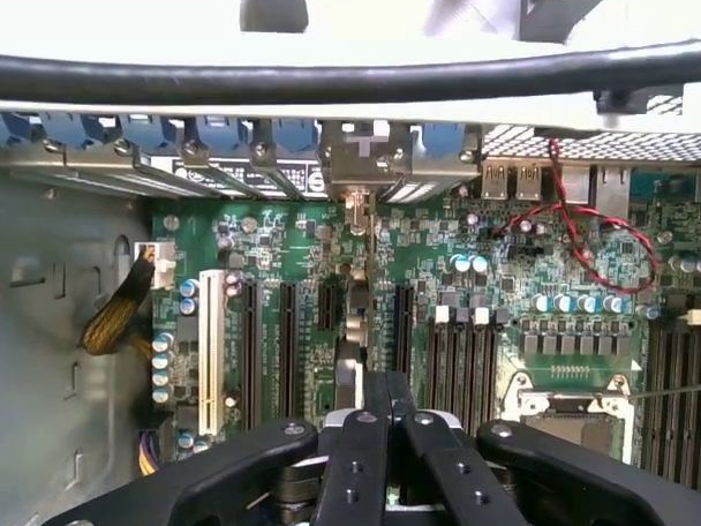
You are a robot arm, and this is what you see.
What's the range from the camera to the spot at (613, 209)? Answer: 0.219 meters
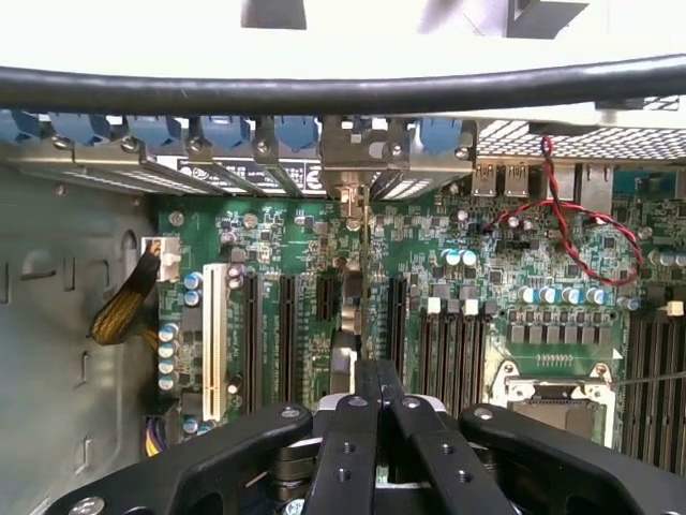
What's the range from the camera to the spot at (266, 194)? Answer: 0.233 meters
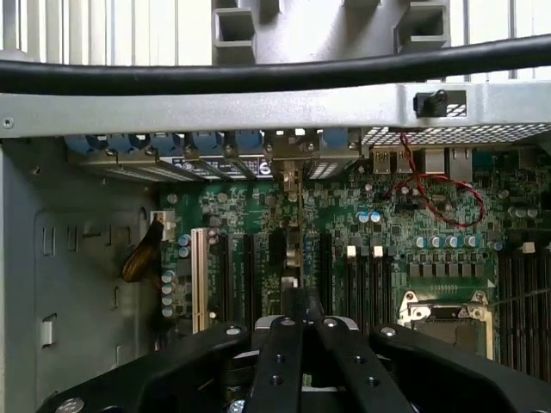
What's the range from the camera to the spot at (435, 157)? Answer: 0.247 meters
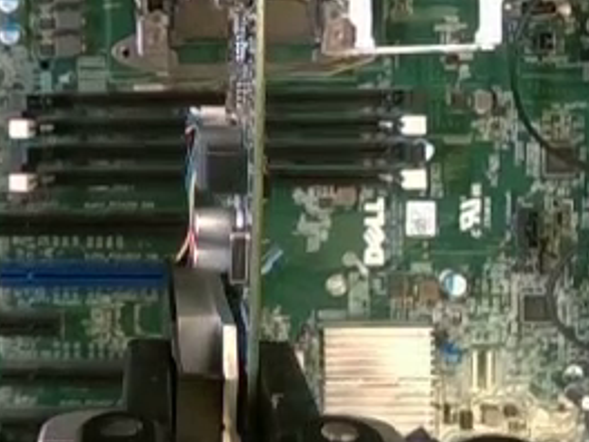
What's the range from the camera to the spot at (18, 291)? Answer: 0.347 meters
